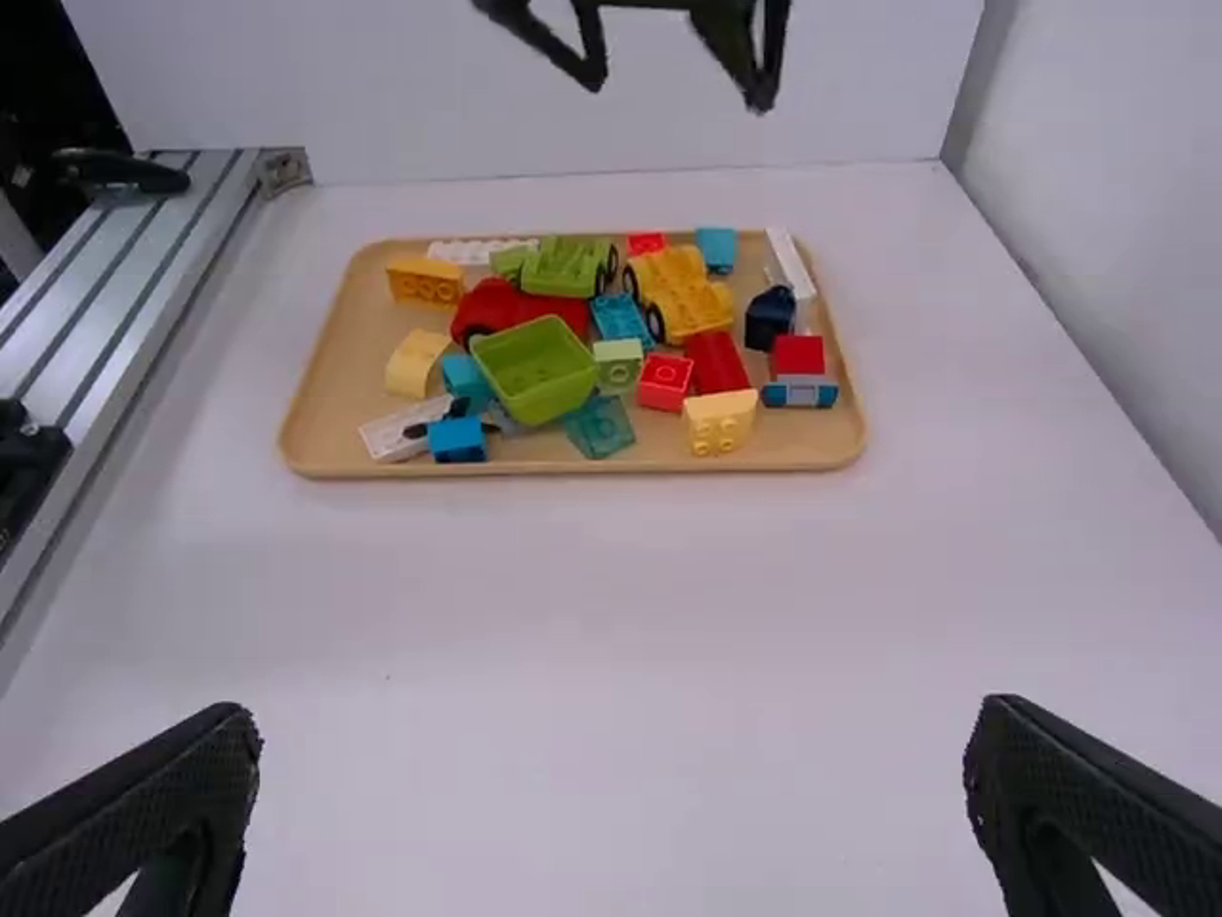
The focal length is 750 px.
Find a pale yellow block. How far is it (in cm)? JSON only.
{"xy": [413, 362], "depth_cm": 50.8}
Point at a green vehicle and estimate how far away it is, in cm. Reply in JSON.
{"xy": [575, 268], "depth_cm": 55.9}
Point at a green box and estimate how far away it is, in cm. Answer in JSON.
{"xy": [537, 363], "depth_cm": 50.1}
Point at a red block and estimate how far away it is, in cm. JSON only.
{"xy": [663, 383], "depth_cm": 49.3}
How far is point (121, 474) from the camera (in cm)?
47.5
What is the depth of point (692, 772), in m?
0.34
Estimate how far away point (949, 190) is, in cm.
71.0
